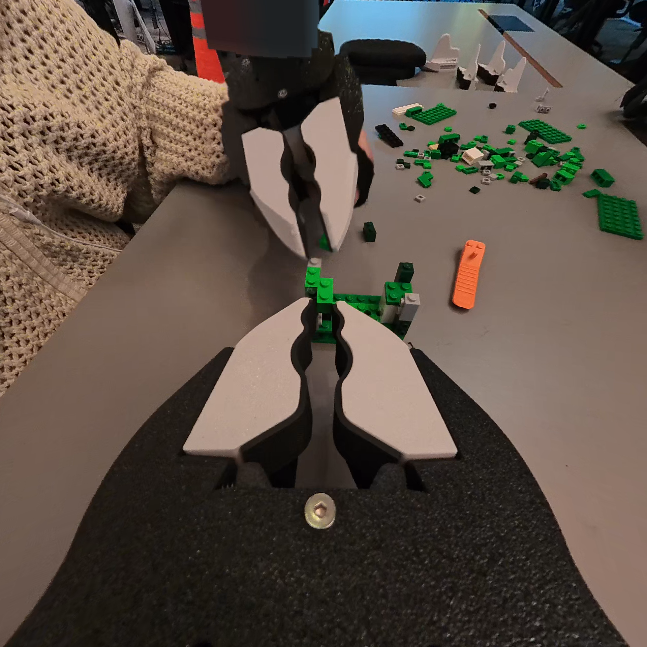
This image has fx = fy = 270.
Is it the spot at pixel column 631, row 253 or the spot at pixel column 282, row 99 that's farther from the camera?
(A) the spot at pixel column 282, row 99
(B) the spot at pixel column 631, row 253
(B)
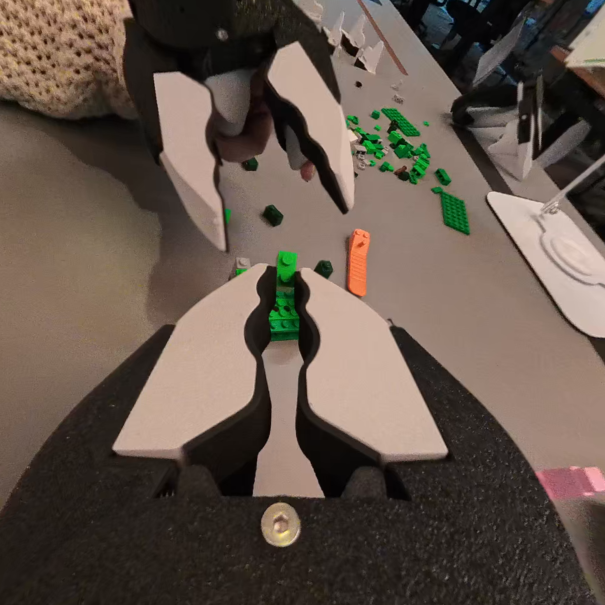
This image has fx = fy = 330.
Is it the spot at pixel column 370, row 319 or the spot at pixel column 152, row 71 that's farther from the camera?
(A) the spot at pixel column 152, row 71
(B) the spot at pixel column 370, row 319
(A)
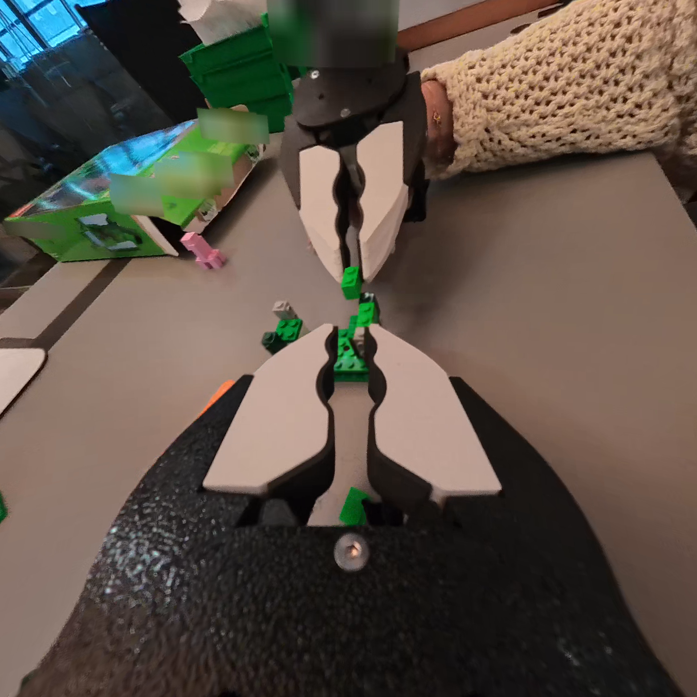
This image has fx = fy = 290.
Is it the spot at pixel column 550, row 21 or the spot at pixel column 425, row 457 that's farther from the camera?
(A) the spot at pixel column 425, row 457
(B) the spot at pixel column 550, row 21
(B)
